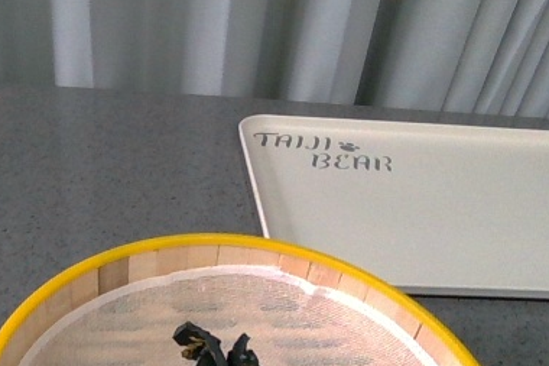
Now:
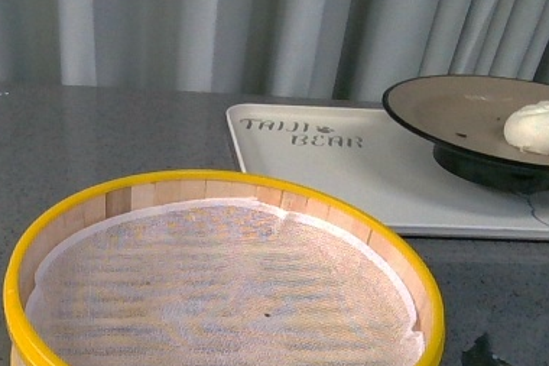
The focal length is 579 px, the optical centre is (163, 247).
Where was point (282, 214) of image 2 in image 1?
[309, 289]
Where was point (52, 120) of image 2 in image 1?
[43, 134]
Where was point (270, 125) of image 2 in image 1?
[288, 140]
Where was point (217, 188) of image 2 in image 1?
[232, 254]
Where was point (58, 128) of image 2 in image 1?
[49, 144]
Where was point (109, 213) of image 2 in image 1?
[102, 288]
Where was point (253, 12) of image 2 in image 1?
[270, 8]
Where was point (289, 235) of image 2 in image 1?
[318, 312]
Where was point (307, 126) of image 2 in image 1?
[329, 142]
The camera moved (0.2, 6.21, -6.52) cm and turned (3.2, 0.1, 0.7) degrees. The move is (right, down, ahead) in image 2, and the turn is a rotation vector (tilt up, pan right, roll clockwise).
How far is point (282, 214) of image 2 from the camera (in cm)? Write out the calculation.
Match in image 1: (309, 289)
Lens distortion: small
With the camera's turn undone = (309, 289) rotated by (-3.2, -0.1, -0.7) degrees = (309, 320)
Parallax in y = 320 - 214 = 106 px
Pixels from centre = 320 - 247 = 73 px
Depth = (focal length * move down - pixels from centre * move ahead) / parallax = (579 * 6.21 - 73 * (-6.52)) / 106 = (3595.59 - (-475.96)) / 106 = 4071.55 / 106 = 38.4 cm
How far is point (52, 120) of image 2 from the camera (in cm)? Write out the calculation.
Match in image 1: (43, 134)
Lens distortion: small
With the camera's turn undone = (43, 134) rotated by (-3.2, -0.1, -0.7) degrees = (42, 169)
Parallax in y = 169 - 120 = 49 px
Pixels from centre = 169 - 247 = -78 px
Depth = (focal length * move down - pixels from centre * move ahead) / parallax = (579 * 6.21 - (-78) * (-6.52)) / 49 = (3595.59 - 508.56) / 49 = 3087.03 / 49 = 63.0 cm
